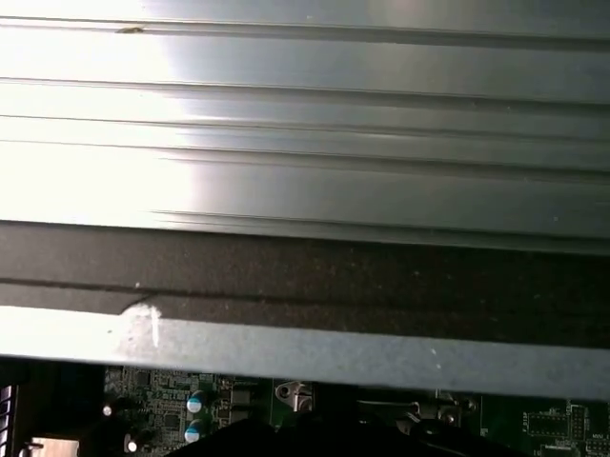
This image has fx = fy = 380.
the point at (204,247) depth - 5.0 centimetres.
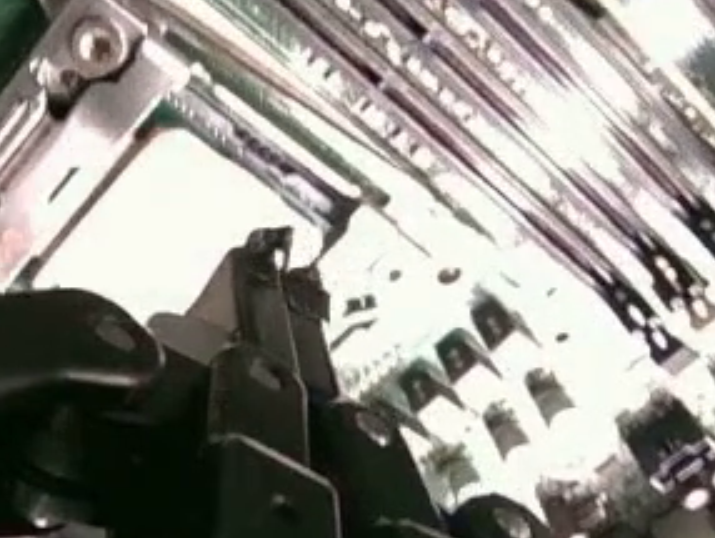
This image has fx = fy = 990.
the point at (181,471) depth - 10.3 centimetres.
